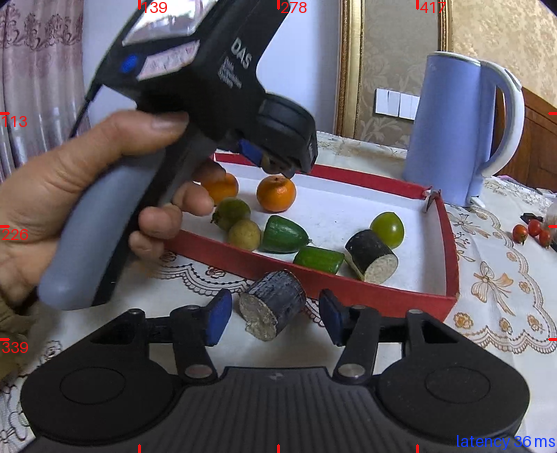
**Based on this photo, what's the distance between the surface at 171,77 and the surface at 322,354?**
6.5 inches

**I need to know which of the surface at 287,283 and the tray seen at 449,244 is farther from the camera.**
the tray seen at 449,244

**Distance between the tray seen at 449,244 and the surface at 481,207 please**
7.3 inches

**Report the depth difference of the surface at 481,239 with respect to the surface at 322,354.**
4.0 inches

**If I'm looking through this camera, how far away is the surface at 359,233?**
7.9 inches

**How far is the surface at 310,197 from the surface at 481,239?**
9.1 inches

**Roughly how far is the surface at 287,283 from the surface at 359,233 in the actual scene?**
3.5 inches

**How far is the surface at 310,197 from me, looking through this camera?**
12.5 inches

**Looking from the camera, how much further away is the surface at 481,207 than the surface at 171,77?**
8.6 inches

